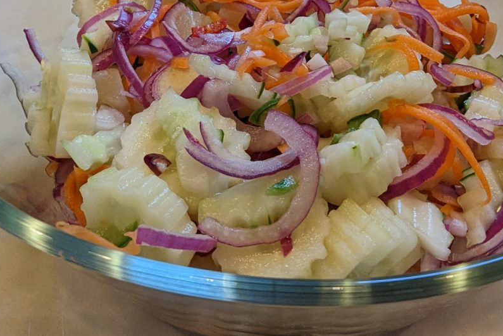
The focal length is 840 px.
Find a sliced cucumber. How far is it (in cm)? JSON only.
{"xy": [274, 252], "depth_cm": 27.4}
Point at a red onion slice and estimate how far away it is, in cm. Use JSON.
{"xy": [297, 200], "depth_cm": 27.8}
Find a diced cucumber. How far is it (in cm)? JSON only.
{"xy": [361, 163], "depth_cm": 28.6}
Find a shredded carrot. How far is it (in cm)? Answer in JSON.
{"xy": [445, 130], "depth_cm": 31.0}
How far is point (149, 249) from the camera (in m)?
0.27
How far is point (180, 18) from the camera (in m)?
0.36
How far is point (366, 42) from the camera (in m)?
0.35
